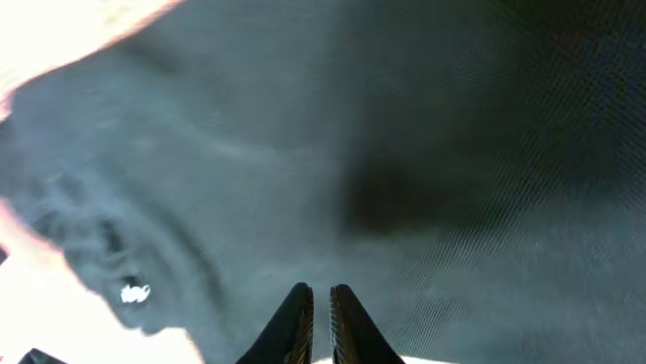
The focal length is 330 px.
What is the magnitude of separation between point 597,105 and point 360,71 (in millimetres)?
51

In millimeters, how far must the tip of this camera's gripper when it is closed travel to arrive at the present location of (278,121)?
56

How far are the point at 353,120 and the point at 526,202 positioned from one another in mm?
48

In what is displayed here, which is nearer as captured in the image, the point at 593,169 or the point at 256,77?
the point at 593,169

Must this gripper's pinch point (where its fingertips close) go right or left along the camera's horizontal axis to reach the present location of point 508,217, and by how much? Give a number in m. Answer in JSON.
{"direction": "right", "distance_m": 0.049}

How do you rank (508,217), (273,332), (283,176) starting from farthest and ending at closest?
(283,176)
(508,217)
(273,332)

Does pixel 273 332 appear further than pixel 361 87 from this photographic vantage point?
No

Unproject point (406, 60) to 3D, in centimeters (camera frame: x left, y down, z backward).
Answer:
(-2.1, -2.9, -7.8)

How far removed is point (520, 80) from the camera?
7.0 centimetres

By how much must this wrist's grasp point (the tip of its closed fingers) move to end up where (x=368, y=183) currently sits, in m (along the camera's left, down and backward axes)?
(-0.015, -0.034, -0.006)

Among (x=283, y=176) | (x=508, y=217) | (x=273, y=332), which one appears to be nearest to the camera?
(x=273, y=332)

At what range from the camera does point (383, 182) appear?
9.8cm

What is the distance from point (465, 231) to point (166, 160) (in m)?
0.119

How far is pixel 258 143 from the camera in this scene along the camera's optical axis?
0.366ft

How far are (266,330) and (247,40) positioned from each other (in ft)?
0.256

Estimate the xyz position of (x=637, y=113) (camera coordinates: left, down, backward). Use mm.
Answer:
(-63, -13, -65)

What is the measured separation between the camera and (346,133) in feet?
0.310

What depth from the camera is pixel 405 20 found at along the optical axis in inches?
2.98

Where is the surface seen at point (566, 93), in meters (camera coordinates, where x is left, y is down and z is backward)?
(-0.052, -0.018, -0.068)

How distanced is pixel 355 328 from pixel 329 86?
61 millimetres

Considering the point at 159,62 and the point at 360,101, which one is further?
the point at 159,62

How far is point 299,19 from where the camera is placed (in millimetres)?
87

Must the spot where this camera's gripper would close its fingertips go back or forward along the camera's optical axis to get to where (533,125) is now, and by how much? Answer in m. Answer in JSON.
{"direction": "back", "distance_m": 0.022}

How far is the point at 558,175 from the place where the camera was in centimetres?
7.5

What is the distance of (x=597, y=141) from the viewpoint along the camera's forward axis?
6.9 cm

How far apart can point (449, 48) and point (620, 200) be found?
0.051 m

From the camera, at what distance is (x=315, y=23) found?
0.085m
